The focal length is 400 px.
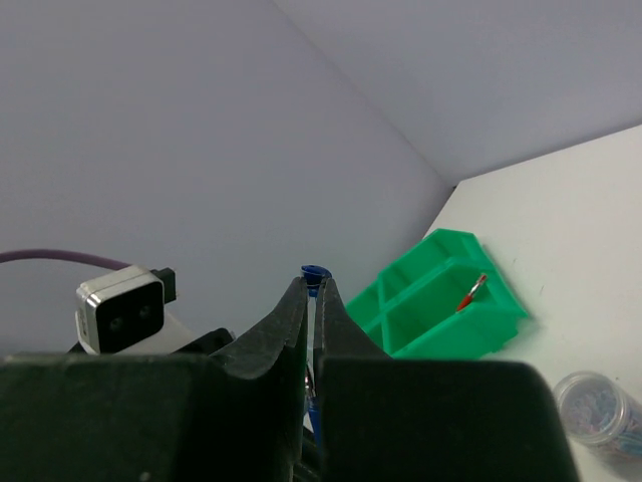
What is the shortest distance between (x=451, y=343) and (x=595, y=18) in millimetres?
476

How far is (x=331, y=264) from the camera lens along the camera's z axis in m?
0.86

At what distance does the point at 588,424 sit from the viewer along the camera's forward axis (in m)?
0.31

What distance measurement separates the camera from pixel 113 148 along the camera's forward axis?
0.70 m

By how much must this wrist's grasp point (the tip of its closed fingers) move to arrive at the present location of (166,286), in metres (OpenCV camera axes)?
(-0.098, 0.012, 0.101)

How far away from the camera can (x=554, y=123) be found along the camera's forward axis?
686 millimetres

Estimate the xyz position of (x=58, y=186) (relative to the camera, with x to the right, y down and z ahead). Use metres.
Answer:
(-0.459, -0.088, 0.659)

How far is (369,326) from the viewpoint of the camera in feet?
2.08

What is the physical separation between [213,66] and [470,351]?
705 mm

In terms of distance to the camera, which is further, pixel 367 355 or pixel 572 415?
pixel 572 415

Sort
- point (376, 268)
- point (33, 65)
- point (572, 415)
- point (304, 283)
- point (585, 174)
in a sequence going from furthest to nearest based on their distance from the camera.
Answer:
1. point (376, 268)
2. point (33, 65)
3. point (585, 174)
4. point (572, 415)
5. point (304, 283)

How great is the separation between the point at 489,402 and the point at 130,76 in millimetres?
849

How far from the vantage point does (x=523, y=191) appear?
0.71 m

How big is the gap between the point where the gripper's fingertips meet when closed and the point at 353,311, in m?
0.61

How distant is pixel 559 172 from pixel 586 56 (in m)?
0.18

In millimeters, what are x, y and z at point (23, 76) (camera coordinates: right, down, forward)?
(-512, -270, 651)

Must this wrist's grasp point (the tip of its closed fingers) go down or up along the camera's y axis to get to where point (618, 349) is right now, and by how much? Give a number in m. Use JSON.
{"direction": "down", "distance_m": 0.091}

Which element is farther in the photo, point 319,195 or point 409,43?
point 319,195

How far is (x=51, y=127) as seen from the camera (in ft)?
2.17

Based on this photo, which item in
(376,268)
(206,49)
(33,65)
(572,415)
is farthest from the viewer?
(376,268)

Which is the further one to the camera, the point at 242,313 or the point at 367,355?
the point at 242,313

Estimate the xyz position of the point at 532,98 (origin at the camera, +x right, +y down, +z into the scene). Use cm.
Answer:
(35.1, -24.1, 67.6)

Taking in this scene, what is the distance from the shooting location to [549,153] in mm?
742

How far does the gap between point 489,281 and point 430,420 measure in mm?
550

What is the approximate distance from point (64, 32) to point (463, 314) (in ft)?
2.63

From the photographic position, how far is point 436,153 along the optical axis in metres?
0.94

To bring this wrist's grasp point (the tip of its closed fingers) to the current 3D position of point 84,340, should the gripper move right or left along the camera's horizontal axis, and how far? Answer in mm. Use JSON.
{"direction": "left", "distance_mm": 139}
